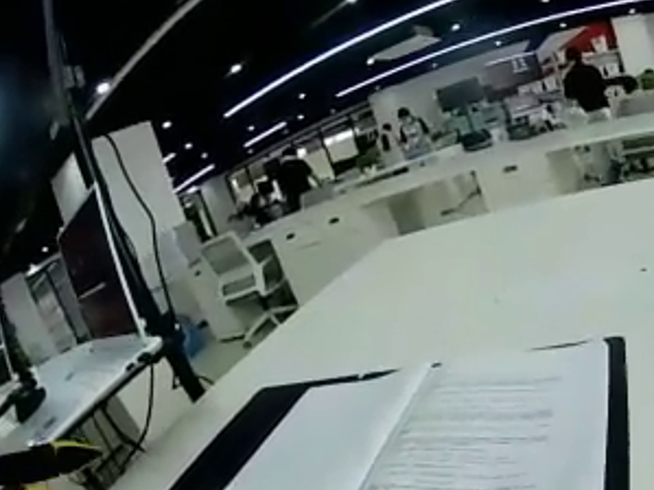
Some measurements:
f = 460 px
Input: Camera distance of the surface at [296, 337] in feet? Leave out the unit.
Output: 2.6
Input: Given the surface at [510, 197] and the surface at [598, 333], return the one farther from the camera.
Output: surface at [510, 197]
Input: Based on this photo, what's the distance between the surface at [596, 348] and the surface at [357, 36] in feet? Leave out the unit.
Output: 18.0
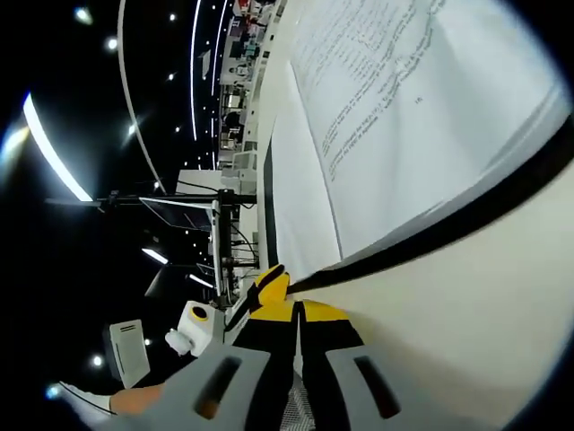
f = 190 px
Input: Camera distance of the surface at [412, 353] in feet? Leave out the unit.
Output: 0.2
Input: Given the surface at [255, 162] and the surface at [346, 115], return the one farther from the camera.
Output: surface at [255, 162]
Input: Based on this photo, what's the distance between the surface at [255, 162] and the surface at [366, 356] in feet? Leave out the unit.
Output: 11.1
